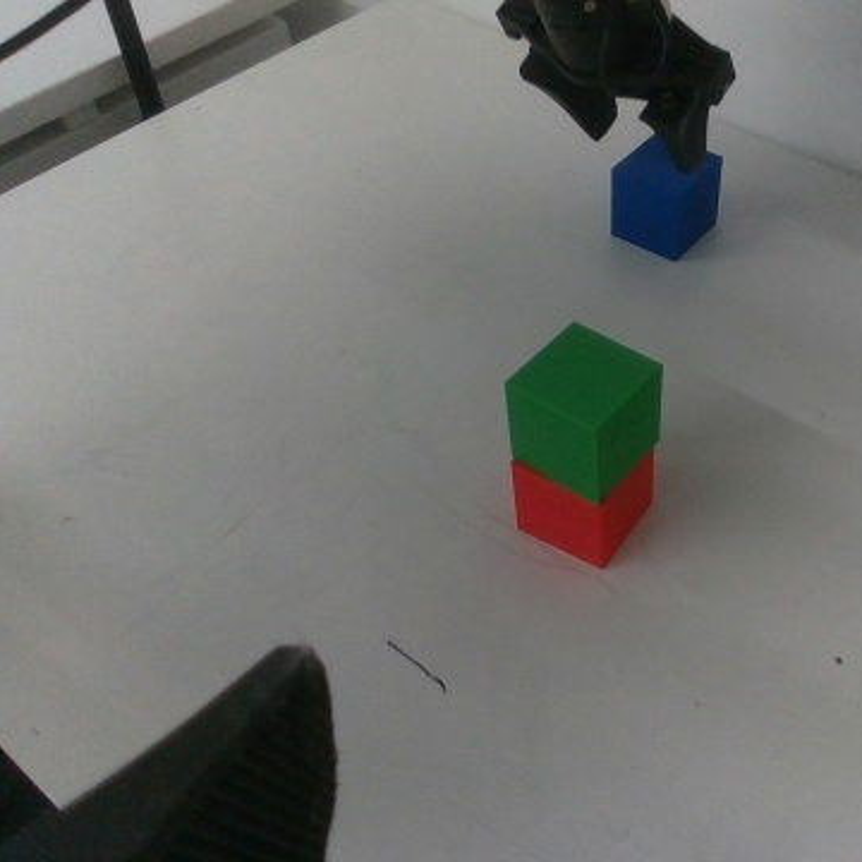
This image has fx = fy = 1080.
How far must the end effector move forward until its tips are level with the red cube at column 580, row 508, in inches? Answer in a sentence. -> The approach depth from the fingertips to the red cube at column 580, row 508 is about 13.8 in.
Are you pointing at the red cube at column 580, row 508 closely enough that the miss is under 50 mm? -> no
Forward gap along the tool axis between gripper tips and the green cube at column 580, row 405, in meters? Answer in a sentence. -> Along where the gripper points, the separation between its tips and the green cube at column 580, row 405 is 0.332 m.
